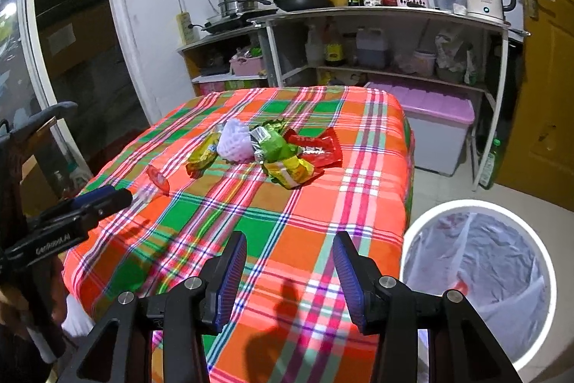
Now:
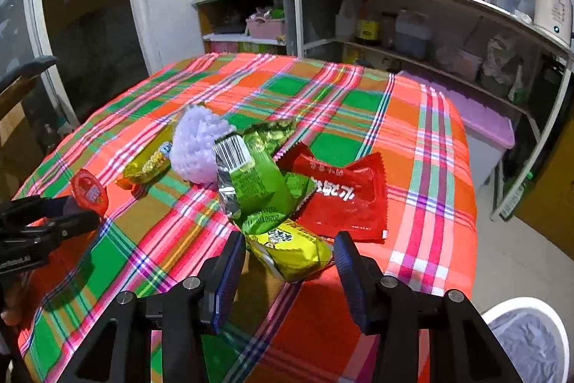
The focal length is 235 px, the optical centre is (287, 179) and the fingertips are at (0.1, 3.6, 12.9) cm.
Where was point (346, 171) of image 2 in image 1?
[316, 138]
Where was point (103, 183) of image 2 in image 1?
[165, 176]
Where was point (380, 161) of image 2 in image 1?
[335, 134]
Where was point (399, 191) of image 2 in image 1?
[348, 146]
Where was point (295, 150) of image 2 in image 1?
[289, 132]
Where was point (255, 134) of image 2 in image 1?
[268, 124]
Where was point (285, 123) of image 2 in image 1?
[280, 119]
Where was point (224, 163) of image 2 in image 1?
[256, 139]
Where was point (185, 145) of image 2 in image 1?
[230, 137]
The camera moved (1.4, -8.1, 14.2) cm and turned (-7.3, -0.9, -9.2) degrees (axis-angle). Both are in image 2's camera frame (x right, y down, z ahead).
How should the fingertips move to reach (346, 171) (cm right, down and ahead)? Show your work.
Match in image 1: (316, 138)
Lens distortion: small
Without the rotation = (316, 138) rotated by (7.3, 0.9, 9.2) degrees = (330, 112)
Shift in y = 112 - 171 = -59 px
Pixels from centre = 112 - 179 = -67 px
Depth = (focal length × move down - pixels from centre × move ahead) / shift = (235 × (-8.1) - (-67) × 14.2) / (-59) = (-1903.5 - (-951.4)) / (-59) = -952.1 / (-59) = 16.1 cm
Right of the camera = (x - centre x) × depth / focal length = (346 - 287) × 16.1 / 235 = 4.0 cm
Down from the camera = (y - centre y) × depth / focal length = (171 - 179) × 16.1 / 235 = -0.5 cm
From the fingertips = (right, down, depth) - fingertips = (4.0, -0.5, 16.1) - (0.1, 3.6, 12.9) = (3.9, -4.1, 3.2) cm
Between the fingers? no
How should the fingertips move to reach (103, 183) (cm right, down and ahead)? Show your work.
Match in image 1: (165, 176)
Lens distortion: too large to triangulate
Estimated depth ≈ 19.6 cm
Right of the camera ≈ -20.0 cm
Down from the camera ≈ 0.4 cm
From the fingertips = (right, down, depth) - fingertips = (-20.0, 0.4, 19.6) - (0.1, 3.6, 12.9) = (-20.1, -3.2, 6.7) cm
Between the fingers? no
